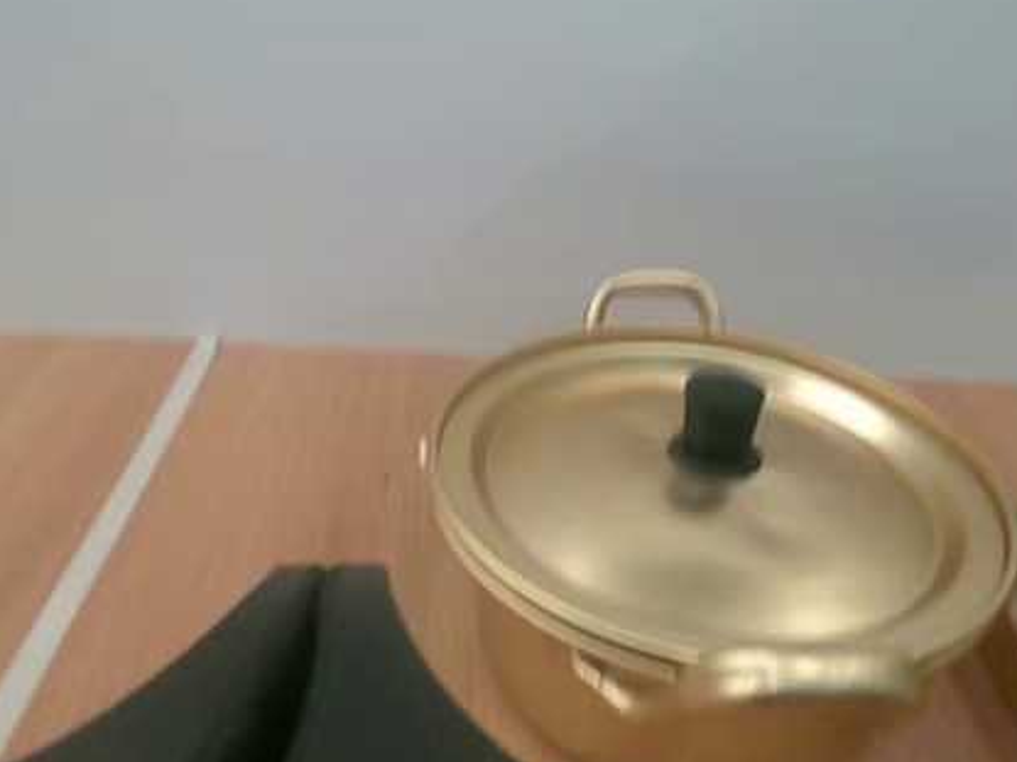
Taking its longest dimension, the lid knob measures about 33 mm.
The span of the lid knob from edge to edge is 20 mm.
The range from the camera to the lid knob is 279 mm.
